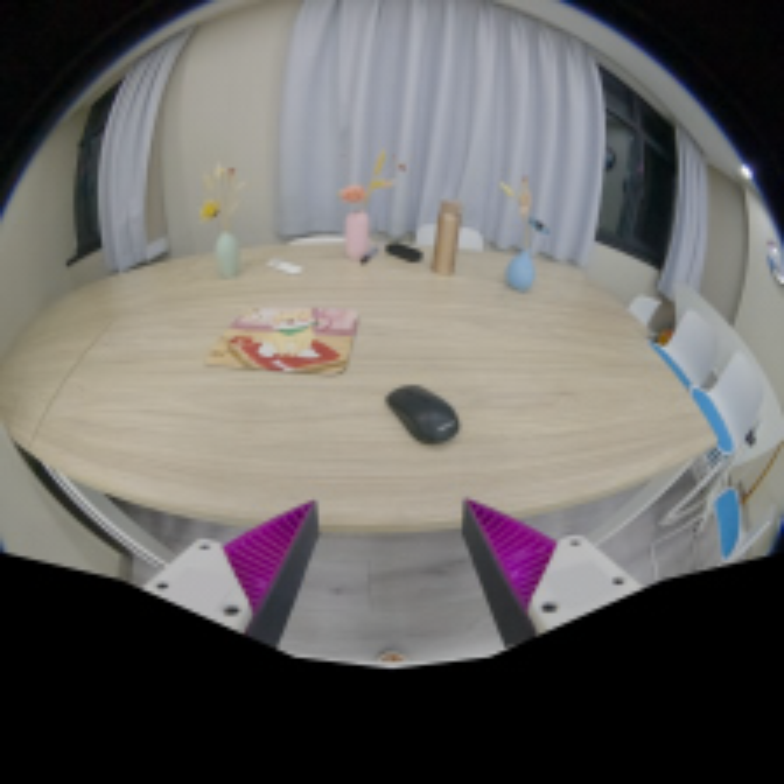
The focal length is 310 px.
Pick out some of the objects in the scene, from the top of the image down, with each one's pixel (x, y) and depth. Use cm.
- artificial flower: [208, 208]; 58.6 cm
- brown bottle: [449, 218]; 70.6 cm
- pink vase: [358, 229]; 79.1 cm
- white chair: [467, 239]; 137.4 cm
- light green vase: [225, 253]; 67.7 cm
- blue vase: [519, 274]; 74.8 cm
- white chair: [642, 309]; 117.9 cm
- black computer mouse: [428, 418]; 36.8 cm
- small white object: [201, 579]; 7.0 cm
- small white object: [579, 579]; 6.9 cm

